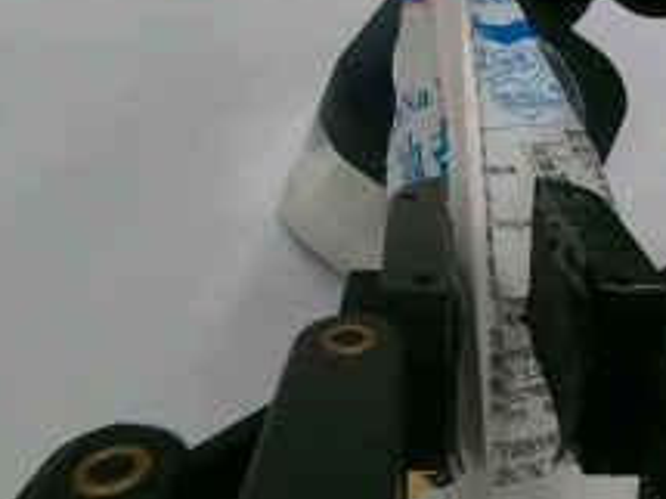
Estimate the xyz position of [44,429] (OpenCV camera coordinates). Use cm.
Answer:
(-7.8, 4.9, 19.8)

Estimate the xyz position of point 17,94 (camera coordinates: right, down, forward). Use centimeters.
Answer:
(-10.1, -5.0, 23.0)

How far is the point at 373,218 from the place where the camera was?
19.5 cm

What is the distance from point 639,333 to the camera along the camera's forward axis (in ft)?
0.234

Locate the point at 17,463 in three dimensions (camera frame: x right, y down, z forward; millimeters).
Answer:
(-83, 57, 194)

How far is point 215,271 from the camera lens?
225 mm

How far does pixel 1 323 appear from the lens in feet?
0.673

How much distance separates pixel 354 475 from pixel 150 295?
0.566ft

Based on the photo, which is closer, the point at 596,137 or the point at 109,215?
the point at 596,137

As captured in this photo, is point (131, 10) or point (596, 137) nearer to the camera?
point (596, 137)

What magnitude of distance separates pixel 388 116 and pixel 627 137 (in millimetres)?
175

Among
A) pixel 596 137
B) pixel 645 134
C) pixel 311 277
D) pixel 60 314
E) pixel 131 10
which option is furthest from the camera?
pixel 645 134

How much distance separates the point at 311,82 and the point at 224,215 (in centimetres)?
6.5

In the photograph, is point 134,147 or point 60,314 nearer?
point 60,314

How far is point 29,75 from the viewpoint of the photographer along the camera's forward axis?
0.234 metres

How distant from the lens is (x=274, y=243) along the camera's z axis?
0.762 feet

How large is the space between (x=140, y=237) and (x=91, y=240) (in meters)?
0.014

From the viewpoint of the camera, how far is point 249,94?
250 mm

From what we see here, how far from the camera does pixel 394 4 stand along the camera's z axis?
6.92 inches

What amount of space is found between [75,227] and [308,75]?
0.100m

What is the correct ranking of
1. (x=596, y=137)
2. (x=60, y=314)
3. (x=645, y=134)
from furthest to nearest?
(x=645, y=134), (x=60, y=314), (x=596, y=137)

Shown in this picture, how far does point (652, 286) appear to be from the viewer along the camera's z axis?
0.070 meters

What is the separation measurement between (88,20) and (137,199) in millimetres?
71
